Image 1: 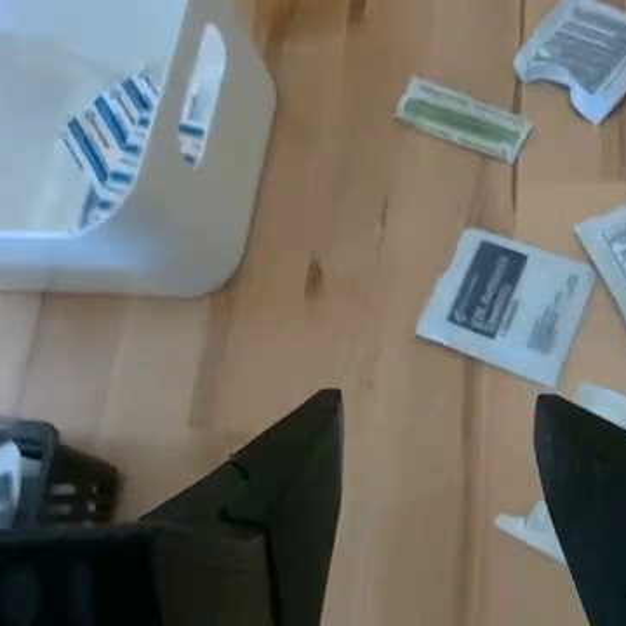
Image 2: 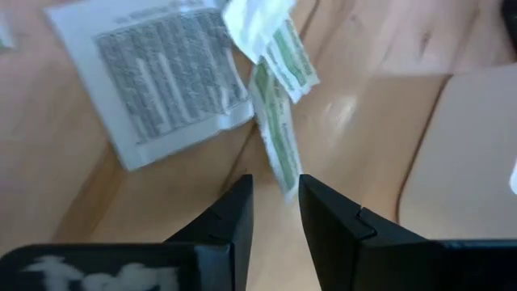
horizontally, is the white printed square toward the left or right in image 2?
left
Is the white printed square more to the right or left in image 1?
right
